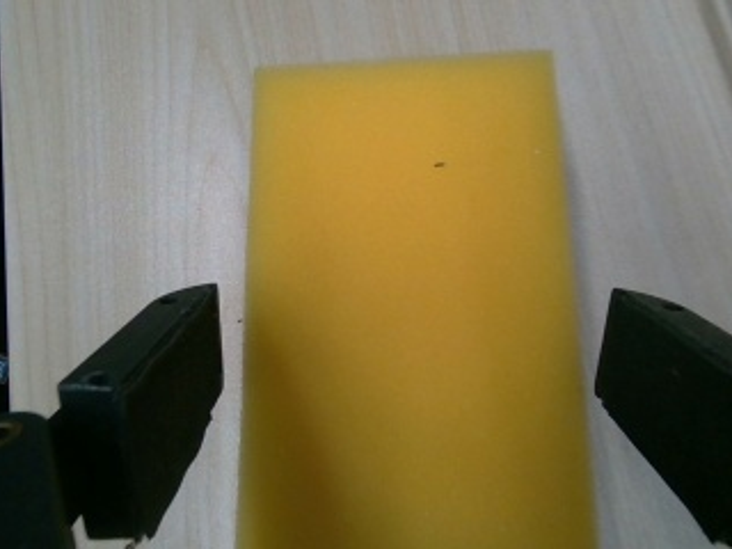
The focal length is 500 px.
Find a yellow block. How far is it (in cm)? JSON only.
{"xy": [412, 447], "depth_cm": 8.1}
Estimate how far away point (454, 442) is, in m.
0.080
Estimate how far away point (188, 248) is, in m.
0.146
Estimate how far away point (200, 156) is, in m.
0.151
